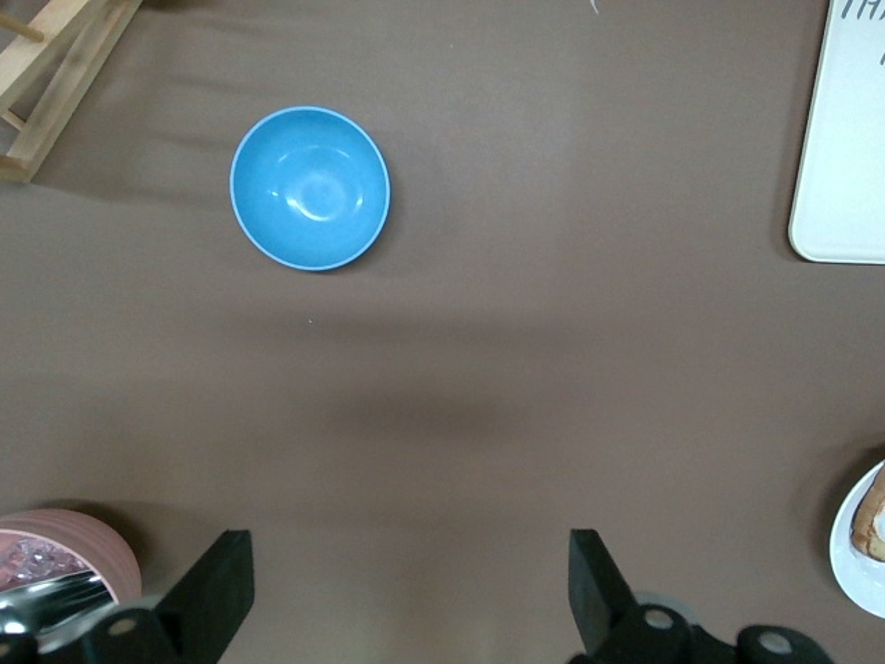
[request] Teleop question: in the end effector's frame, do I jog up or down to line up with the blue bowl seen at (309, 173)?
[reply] Up
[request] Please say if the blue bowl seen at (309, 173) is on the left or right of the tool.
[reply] Left
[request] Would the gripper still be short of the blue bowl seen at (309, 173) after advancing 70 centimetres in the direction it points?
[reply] No
